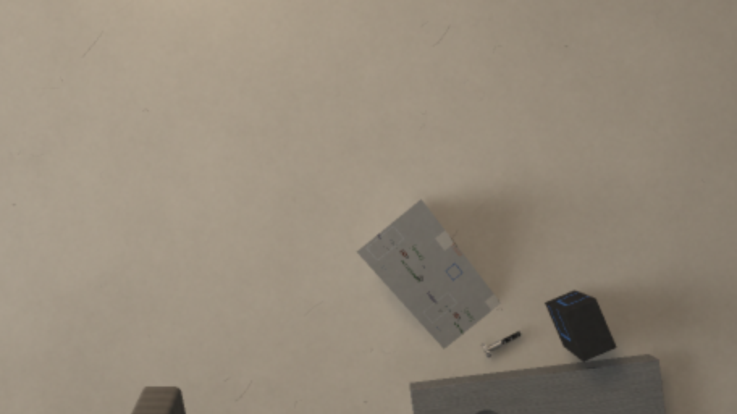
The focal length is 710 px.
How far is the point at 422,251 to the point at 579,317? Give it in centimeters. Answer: Roughly 9.5 centimeters.
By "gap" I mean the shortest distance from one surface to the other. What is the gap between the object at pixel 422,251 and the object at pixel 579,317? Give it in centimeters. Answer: Roughly 2.7 centimeters.
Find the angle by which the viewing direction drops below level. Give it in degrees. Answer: Roughly 87 deg.
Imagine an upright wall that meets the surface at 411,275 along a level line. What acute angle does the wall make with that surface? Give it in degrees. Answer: Roughly 56 deg.
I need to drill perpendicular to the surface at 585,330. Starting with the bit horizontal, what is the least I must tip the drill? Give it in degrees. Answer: Roughly 90 deg.
